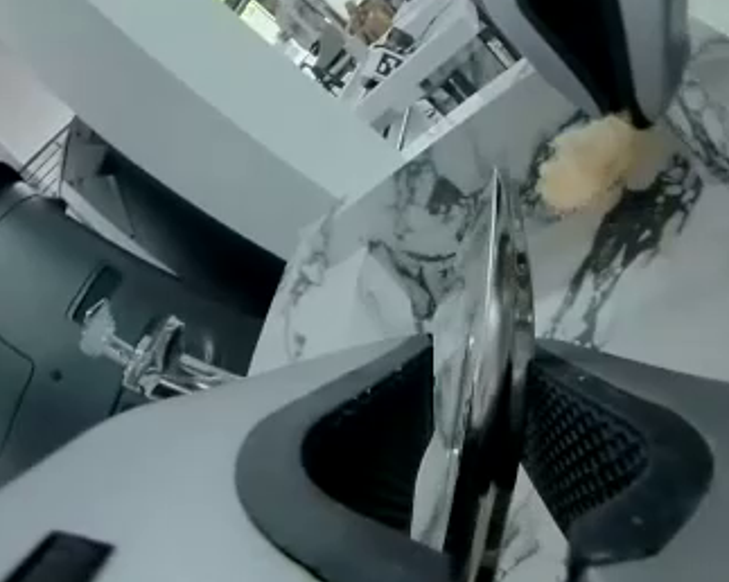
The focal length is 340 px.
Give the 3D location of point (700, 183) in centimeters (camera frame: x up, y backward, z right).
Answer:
(6.9, -18.7, 27.7)

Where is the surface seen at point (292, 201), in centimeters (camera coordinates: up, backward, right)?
(14.2, -56.8, -12.3)

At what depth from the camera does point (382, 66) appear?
638 millimetres

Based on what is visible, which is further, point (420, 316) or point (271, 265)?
point (271, 265)

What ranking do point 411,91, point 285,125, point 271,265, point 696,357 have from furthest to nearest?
1. point 271,265
2. point 411,91
3. point 285,125
4. point 696,357

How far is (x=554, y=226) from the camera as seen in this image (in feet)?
1.05

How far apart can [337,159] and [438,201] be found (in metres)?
0.29

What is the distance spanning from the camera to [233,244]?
0.96m

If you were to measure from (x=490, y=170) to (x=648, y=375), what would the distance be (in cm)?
25.7

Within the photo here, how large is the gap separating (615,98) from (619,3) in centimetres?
4.2

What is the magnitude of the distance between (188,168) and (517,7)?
1.944 ft

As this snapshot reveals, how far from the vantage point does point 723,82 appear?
0.07 m

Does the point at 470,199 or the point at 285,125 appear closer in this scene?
the point at 470,199

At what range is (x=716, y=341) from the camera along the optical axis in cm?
16.3

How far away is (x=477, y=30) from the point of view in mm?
450

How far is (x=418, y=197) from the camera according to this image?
1.070ft

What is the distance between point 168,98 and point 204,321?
0.41 metres

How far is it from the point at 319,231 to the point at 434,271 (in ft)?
0.49

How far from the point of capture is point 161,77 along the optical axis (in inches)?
16.12

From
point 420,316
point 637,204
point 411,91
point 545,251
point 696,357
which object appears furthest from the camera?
point 411,91

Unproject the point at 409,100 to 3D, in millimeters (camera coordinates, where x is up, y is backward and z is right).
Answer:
(380, -613, 77)

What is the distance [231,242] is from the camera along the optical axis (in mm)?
958

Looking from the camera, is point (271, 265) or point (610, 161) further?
point (271, 265)
